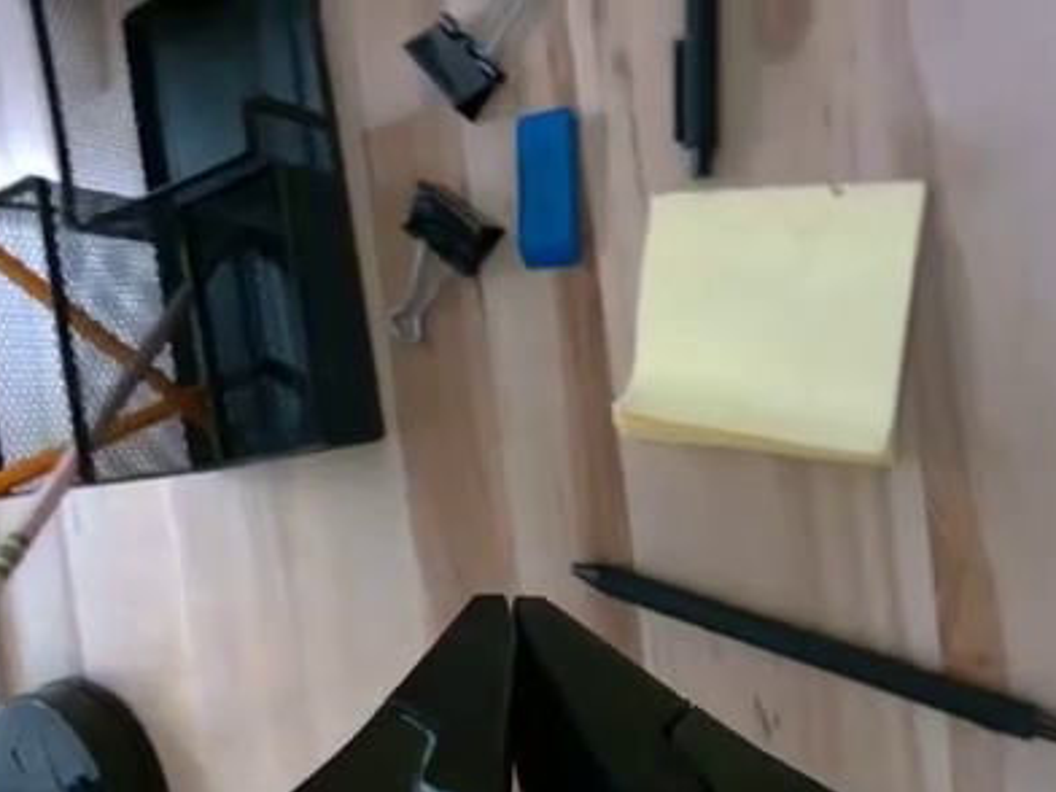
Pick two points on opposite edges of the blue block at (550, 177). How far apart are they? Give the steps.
Real span ≈ 5.0 cm
Edge pixels: (550, 111), (550, 268)
Apparent span = 268 - 111 = 157 px
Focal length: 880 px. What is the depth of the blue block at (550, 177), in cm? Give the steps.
Distance = focal length × real span / apparent span = 880 × 5.0 / 157 = 28.0 cm
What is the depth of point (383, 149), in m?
0.326
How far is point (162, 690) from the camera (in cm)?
43.0
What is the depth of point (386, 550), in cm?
34.5
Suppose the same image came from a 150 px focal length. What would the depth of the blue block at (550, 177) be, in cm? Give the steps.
Distance = focal length × real span / apparent span = 150 × 5.0 / 157 = 4.8 cm
